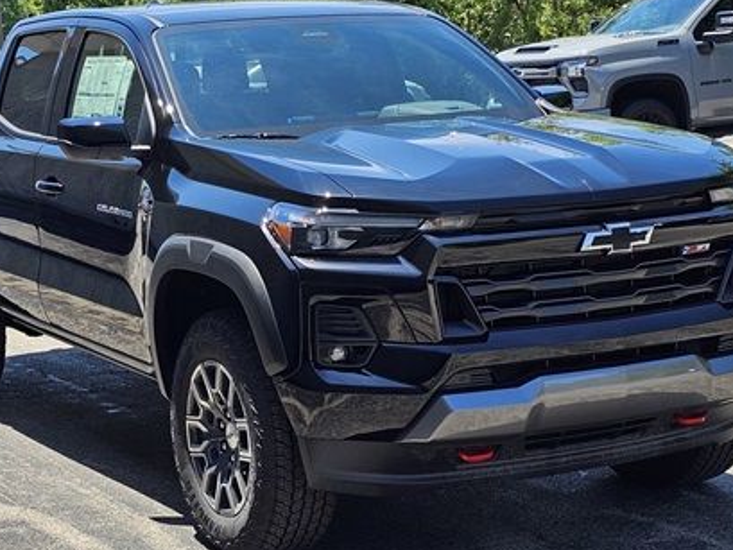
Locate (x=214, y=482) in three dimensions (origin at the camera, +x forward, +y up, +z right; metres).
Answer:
(5.26, -0.70, -0.51)

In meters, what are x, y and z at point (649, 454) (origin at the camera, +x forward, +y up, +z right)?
(4.90, -0.56, 0.88)

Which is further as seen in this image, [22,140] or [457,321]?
[22,140]

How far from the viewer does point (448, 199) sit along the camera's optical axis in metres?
4.59

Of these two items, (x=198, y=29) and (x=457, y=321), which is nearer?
(x=457, y=321)

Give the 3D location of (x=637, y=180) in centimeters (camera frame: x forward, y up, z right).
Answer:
(484, 29, 83)

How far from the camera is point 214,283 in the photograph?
17.2 ft

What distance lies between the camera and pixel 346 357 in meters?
4.62

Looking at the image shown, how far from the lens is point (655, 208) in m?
4.86

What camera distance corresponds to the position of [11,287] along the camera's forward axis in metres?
6.82

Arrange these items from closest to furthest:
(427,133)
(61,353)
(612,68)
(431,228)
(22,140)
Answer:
(431,228)
(427,133)
(22,140)
(61,353)
(612,68)

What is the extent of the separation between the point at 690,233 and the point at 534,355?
714 mm

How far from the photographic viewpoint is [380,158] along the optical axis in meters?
4.97

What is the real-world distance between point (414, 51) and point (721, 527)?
224cm

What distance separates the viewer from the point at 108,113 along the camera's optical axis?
6197 millimetres

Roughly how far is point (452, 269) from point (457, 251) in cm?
6

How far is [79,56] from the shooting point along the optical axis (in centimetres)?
655

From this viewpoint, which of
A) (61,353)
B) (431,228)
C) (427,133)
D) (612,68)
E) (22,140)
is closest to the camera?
(431,228)

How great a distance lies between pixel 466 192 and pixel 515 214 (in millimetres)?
156

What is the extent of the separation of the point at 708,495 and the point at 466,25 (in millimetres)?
28012

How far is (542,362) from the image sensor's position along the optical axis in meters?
4.63

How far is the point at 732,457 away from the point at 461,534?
108 cm

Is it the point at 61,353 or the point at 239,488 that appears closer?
the point at 239,488
